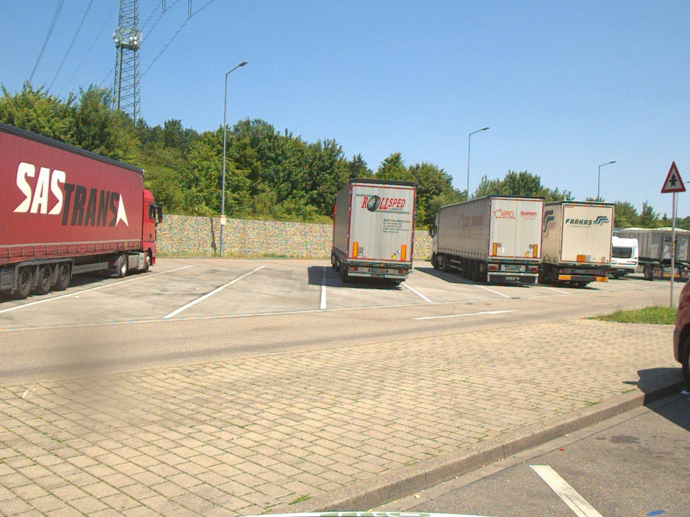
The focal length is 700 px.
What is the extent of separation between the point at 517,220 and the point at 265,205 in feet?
87.7

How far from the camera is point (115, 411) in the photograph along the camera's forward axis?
5903mm

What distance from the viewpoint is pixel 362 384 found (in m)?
7.35

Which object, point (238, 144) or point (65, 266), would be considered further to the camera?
point (238, 144)

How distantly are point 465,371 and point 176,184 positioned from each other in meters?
42.4

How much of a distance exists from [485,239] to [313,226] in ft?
80.7

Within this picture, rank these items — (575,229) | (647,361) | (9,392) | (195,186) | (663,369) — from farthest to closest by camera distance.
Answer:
(195,186)
(575,229)
(647,361)
(663,369)
(9,392)

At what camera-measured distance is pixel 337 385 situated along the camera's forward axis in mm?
7351

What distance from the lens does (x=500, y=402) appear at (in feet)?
22.5

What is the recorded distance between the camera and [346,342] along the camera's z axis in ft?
37.4

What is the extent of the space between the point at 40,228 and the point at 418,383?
13.9 meters

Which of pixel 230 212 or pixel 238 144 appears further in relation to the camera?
pixel 238 144

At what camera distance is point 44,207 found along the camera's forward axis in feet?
60.0

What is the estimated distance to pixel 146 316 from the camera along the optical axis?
15.4 m

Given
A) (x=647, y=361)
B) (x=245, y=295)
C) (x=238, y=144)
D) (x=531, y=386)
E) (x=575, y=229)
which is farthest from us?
(x=238, y=144)

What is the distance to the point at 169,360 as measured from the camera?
30.5ft

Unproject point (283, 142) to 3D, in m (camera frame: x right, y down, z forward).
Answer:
(-5.10, -9.20, 57.75)

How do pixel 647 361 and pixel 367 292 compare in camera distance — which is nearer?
pixel 647 361

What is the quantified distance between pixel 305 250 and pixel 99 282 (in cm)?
3119

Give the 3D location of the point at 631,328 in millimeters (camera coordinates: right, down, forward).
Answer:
(5598, 1296, 13675)

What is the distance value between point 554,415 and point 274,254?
45708 millimetres

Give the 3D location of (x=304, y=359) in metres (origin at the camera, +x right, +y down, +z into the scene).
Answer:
(-0.52, 1.22, 8.85)

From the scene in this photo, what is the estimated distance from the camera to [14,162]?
16.4 meters
